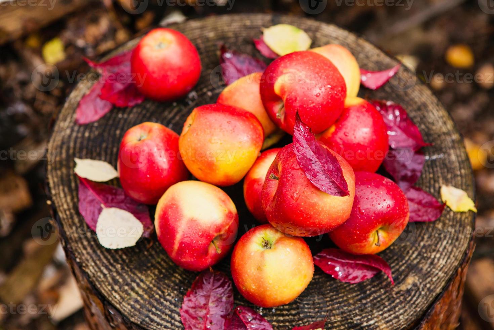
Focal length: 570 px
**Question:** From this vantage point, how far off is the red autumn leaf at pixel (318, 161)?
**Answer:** 41.0 cm

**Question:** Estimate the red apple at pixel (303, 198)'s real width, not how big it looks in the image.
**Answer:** 6.9 cm

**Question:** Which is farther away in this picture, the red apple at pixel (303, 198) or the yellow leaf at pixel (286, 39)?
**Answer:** the yellow leaf

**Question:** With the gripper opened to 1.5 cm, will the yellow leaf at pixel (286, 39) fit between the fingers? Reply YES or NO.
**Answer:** NO

